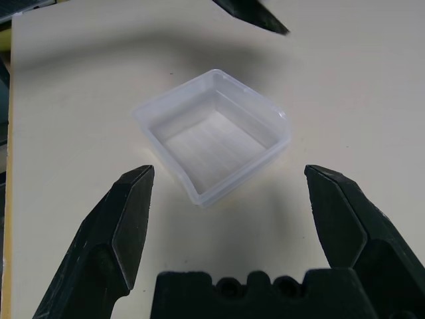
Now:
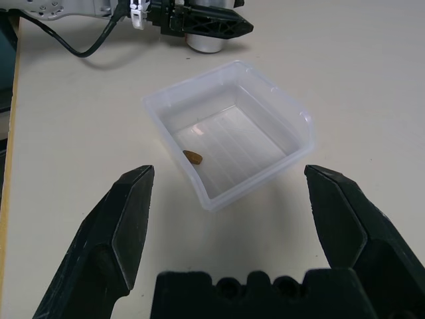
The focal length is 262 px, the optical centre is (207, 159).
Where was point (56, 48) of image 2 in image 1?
[48, 73]
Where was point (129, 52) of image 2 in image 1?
[117, 72]
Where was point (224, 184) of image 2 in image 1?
[211, 182]
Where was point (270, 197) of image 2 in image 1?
[255, 189]
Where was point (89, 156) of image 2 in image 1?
[85, 167]
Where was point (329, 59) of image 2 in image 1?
[302, 62]
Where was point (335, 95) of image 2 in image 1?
[309, 94]
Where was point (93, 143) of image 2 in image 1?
[88, 155]
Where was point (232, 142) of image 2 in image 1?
[216, 144]
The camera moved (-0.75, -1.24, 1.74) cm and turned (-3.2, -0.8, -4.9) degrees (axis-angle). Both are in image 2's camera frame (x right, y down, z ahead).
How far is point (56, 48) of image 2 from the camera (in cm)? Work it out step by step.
Same point in image 1: (48, 73)
Lens distortion: small
With the camera's turn undone = (48, 73) rotated by (3.2, 0.8, 4.9) degrees = (58, 44)
Disparity in y = 44 - 48 = -4 px, too small to triangulate
Estimated depth ~ 32.1 cm
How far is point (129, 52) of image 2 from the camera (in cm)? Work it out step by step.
Same point in image 1: (117, 72)
Lens distortion: small
With the camera's turn undone = (117, 72) rotated by (3.2, 0.8, 4.9) degrees = (128, 48)
Disparity in y = 48 - 52 = -4 px, too small to triangulate
Estimated depth ~ 32.0 cm
